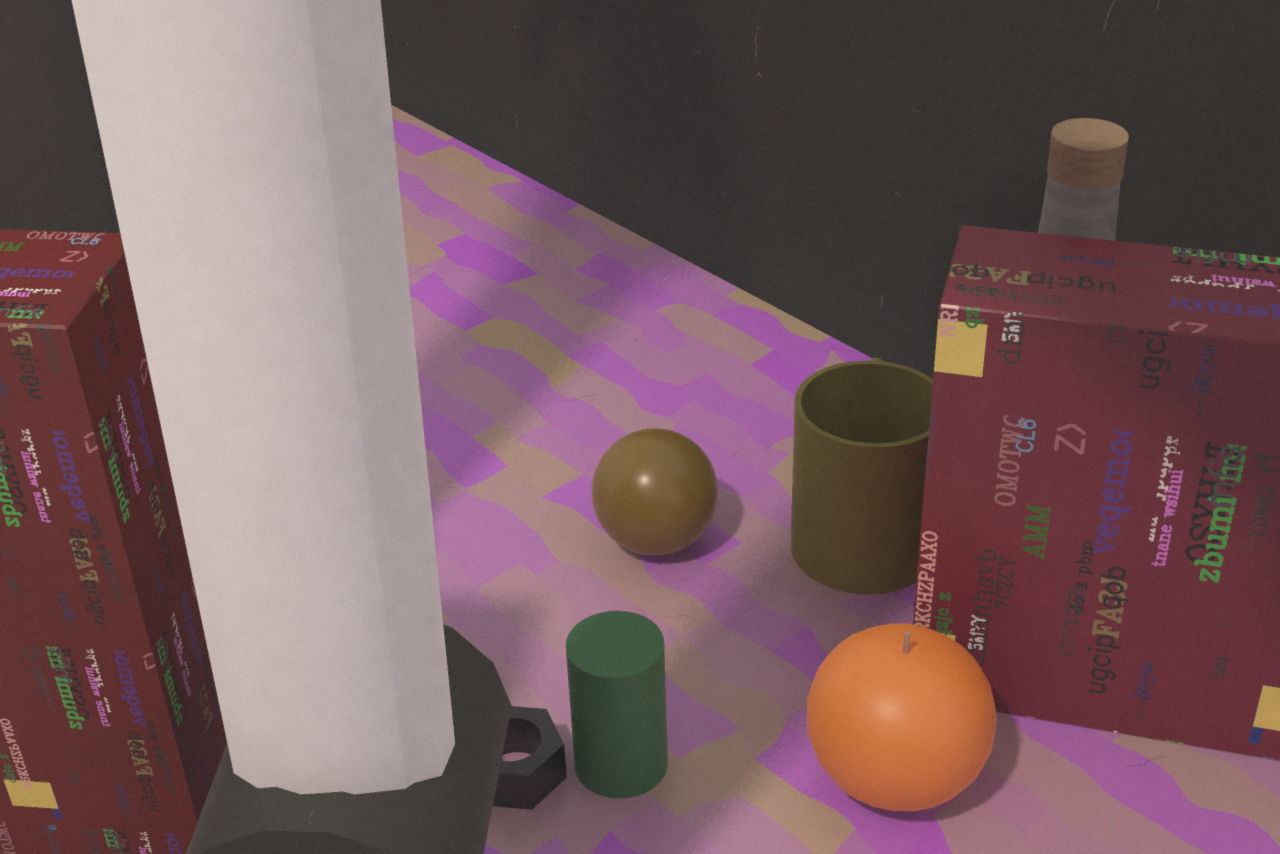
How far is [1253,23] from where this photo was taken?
0.760 m

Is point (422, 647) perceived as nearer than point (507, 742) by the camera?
Yes

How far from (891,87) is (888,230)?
9.0 cm

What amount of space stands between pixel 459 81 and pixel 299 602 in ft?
3.020

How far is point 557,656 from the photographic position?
769 millimetres

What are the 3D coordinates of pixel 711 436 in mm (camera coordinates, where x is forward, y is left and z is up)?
(908, -39, -5)

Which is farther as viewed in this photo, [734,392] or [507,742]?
[734,392]

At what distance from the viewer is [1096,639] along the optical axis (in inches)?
27.27

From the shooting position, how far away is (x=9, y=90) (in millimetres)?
552

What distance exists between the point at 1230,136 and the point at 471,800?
19.78 inches

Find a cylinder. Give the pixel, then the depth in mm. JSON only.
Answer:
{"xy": [618, 703], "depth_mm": 666}

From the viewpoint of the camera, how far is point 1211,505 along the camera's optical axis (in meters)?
0.641

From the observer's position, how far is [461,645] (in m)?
0.543

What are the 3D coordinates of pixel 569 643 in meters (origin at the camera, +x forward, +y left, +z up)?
(0.675, 0.028, -0.087)

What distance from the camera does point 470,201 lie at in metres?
1.143

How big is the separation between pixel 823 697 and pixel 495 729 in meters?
0.174

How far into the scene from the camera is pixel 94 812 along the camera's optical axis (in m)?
0.573

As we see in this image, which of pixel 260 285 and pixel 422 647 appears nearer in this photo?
pixel 260 285
